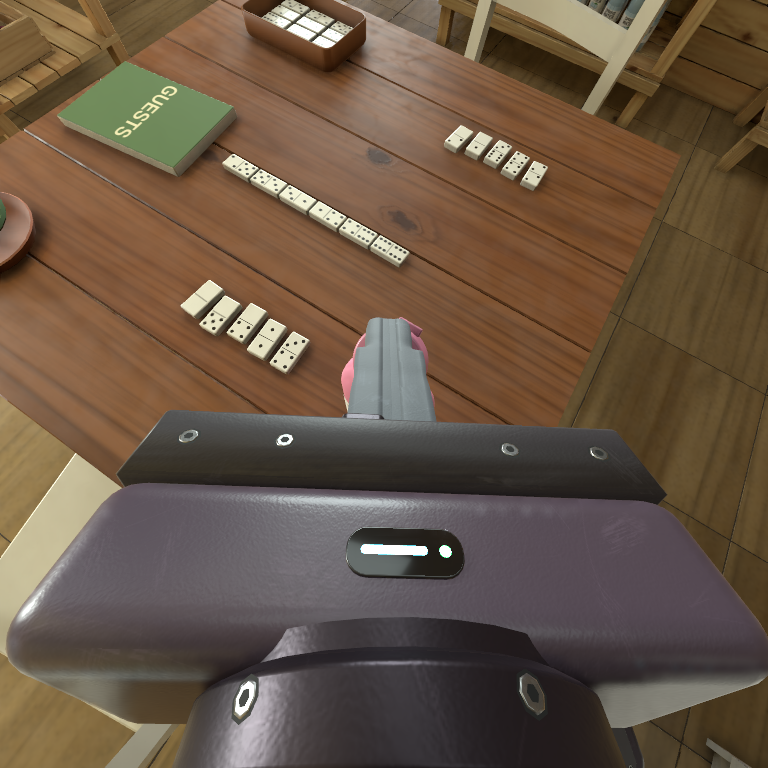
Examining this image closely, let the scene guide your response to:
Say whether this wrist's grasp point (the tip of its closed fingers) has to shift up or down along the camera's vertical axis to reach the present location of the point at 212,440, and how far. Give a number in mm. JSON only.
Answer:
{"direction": "down", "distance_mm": 36}

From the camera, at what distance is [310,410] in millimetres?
381

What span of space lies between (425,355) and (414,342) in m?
0.010

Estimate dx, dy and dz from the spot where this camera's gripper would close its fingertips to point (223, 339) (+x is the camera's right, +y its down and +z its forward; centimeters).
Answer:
(-20.1, -3.1, 24.0)

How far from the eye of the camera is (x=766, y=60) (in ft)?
5.131

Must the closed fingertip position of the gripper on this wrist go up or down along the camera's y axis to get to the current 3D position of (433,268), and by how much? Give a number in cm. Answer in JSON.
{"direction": "up", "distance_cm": 13.7}

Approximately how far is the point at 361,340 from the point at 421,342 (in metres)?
0.032

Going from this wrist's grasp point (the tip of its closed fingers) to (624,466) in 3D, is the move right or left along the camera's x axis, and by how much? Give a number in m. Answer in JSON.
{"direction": "right", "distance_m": 0.051}

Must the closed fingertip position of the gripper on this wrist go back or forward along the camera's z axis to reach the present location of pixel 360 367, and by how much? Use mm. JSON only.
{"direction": "back", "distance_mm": 43}

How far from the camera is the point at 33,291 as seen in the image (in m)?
0.409

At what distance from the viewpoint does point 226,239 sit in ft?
1.473

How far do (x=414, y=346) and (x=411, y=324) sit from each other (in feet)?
0.041

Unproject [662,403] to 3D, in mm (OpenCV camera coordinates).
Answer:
(1040, 73, 1209)

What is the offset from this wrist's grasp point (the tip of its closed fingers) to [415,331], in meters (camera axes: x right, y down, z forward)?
(0.015, -0.004, 0.007)

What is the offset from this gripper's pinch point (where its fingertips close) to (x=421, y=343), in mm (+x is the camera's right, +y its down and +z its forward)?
(18, 3, 8)

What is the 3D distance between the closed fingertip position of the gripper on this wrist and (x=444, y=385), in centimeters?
25.3

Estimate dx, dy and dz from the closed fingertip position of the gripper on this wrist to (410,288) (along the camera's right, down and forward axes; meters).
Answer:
(0.034, -0.106, 0.278)

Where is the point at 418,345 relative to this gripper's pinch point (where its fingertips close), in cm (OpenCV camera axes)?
(1.6, 0.4, 0.3)

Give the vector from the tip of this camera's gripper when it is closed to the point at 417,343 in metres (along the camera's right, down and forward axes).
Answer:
(0.015, 0.003, 0.003)

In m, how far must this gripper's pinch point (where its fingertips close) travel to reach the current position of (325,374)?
0.245
